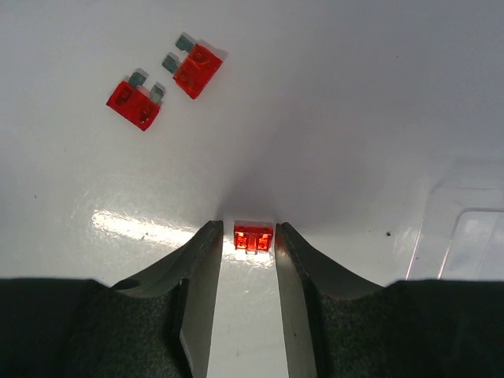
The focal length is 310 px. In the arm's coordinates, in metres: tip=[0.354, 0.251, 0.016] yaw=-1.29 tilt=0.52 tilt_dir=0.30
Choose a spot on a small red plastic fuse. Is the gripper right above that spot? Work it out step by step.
Small red plastic fuse: at (253, 235)
Going straight down, the gripper lands at: (242, 228)
Offset right in the image: about 0.005 m
Offset up in the image: about -0.002 m
Image right, in the arm's axes = (cos(yaw), sin(yaw)) = (cos(-1.29), sin(-1.29)) = (0.277, -0.961)
Image up, in the arm's axes = (-sin(yaw), cos(yaw)) = (0.961, 0.277)
Move = offset right * image right + offset up * image up = 0.005 * (0.277, -0.961) + (-0.002) * (0.961, 0.277) = (-0.001, -0.005) m
Goal = tip + move = (0.354, 0.251) + (-0.001, -0.005) = (0.353, 0.246) m
Length of the move = sqrt((-0.001)^2 + (-0.005)^2) = 0.005 m
Lined up (within 0.02 m)? 0.005 < 0.02, so yes
